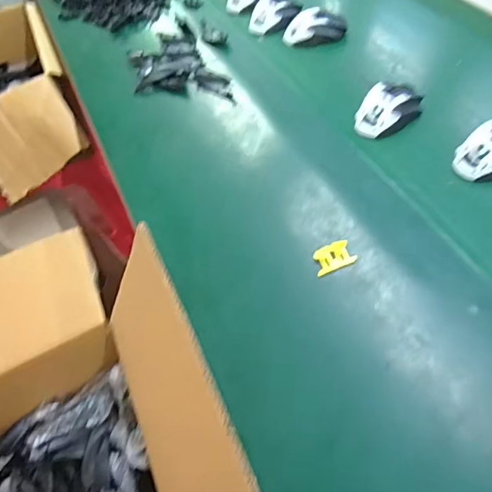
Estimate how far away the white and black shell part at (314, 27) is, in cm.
78.7
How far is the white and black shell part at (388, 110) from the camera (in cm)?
63.0
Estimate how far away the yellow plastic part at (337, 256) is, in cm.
48.7
